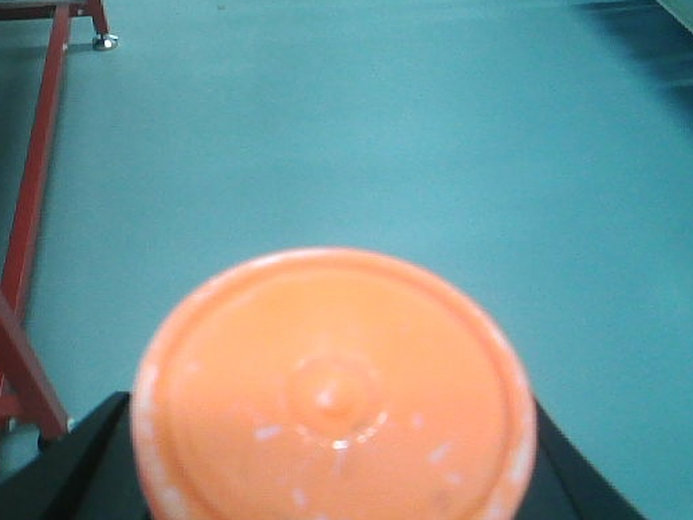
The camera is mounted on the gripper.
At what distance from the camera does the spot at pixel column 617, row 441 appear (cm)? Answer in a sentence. Seen from the camera, the spot at pixel column 617, row 441 lies at a depth of 125.0cm.
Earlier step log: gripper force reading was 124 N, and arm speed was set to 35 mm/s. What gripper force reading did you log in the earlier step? The gripper force reading I logged was 124 N.
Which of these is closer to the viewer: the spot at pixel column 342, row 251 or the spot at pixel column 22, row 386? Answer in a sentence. Of the spot at pixel column 342, row 251 and the spot at pixel column 22, row 386, the lower depth value goes to the spot at pixel column 342, row 251.
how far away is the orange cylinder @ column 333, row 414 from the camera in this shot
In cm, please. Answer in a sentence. The camera is separated from the orange cylinder @ column 333, row 414 by 9.5cm.
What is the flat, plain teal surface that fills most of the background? The floor
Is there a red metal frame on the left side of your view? Yes, a red metal frame is visible on the left.
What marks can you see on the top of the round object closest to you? It has scattered pale, whitish scuffs and specks on its surface.
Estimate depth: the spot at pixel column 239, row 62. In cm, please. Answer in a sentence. The spot at pixel column 239, row 62 appears at a camera distance of 199.6cm.
